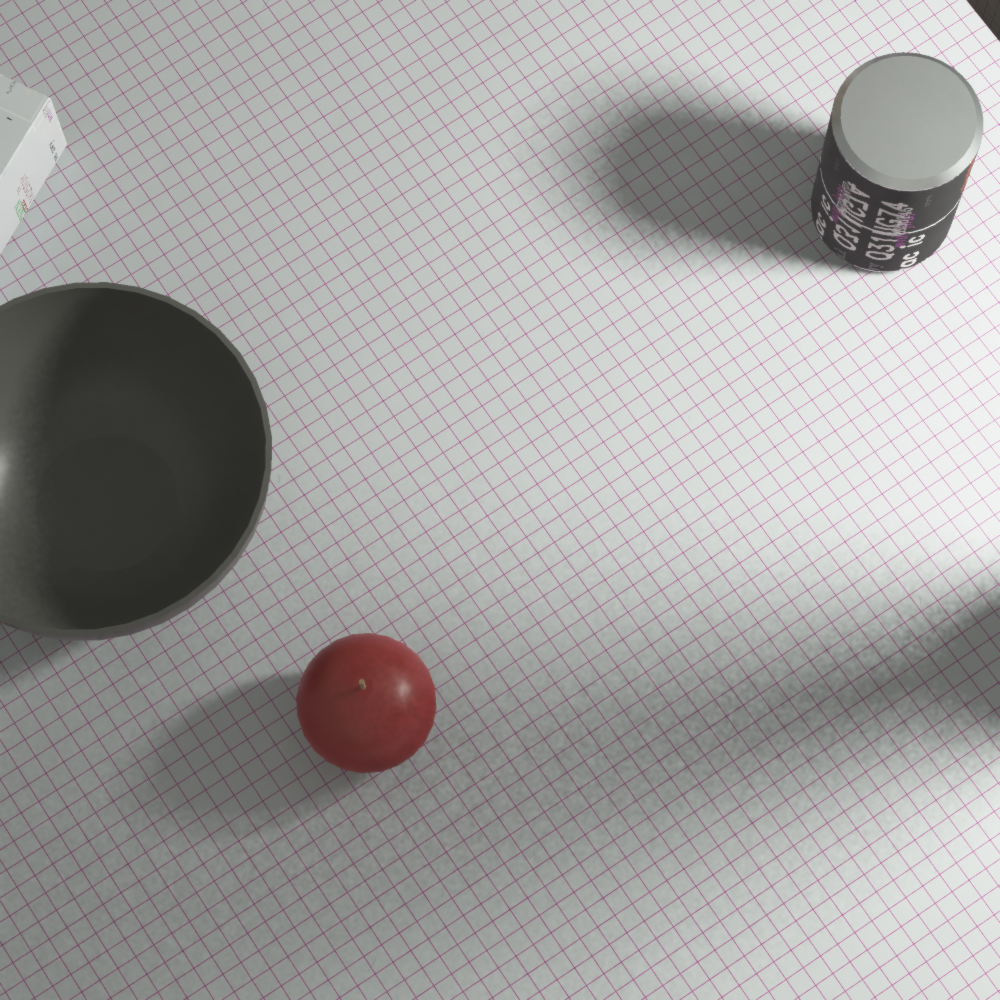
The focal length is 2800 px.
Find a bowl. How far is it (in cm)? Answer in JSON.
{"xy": [121, 460], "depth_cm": 141.7}
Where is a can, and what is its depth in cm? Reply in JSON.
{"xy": [895, 161], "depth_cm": 134.9}
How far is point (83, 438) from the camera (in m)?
1.421
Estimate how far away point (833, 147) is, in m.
1.365
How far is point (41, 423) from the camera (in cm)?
141.7
